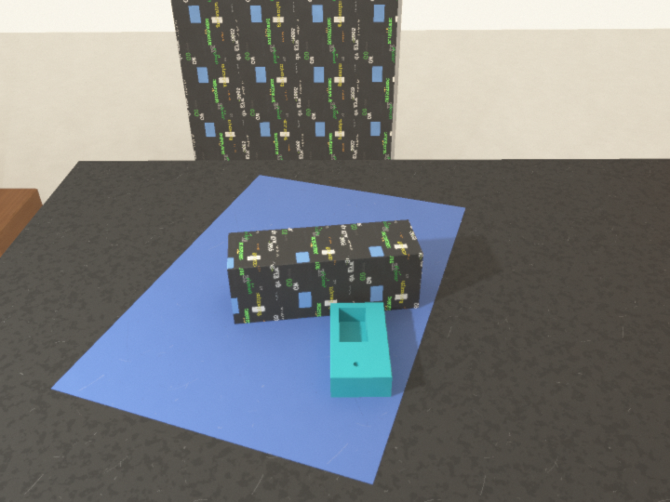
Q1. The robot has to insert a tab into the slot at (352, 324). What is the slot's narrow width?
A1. Around 0.025m.

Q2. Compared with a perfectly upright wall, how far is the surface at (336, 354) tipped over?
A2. Around 90°.

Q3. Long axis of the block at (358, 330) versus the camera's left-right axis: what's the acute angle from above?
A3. Around 90°.

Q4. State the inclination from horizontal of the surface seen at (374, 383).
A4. Around 90°.

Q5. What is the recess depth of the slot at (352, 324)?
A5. Around 0.017m.

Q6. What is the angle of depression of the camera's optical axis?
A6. Around 34°.

